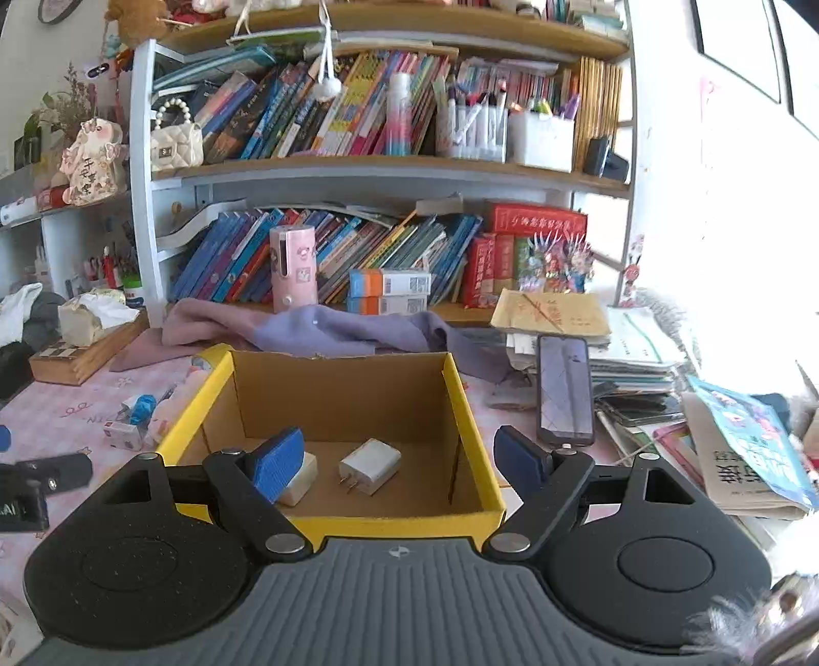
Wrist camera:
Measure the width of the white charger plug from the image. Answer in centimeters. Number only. 6.3
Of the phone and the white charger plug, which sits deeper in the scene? phone
